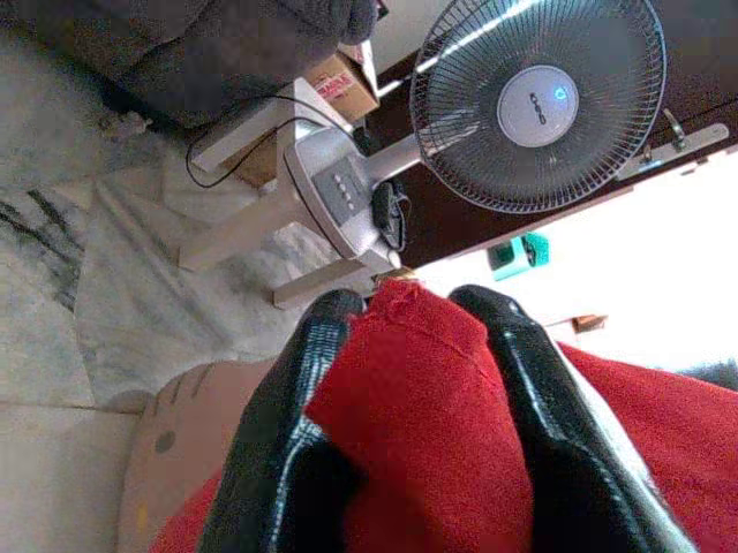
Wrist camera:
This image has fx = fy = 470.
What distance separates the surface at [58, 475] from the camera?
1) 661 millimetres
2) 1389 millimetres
1
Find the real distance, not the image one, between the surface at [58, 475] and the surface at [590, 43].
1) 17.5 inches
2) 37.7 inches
2
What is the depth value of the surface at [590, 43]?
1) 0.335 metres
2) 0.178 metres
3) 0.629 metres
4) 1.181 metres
3
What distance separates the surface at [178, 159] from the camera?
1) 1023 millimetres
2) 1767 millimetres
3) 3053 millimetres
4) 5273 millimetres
1
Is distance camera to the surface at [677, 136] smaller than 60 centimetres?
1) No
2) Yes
1
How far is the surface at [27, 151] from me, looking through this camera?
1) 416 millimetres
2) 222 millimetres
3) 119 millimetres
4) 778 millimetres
4
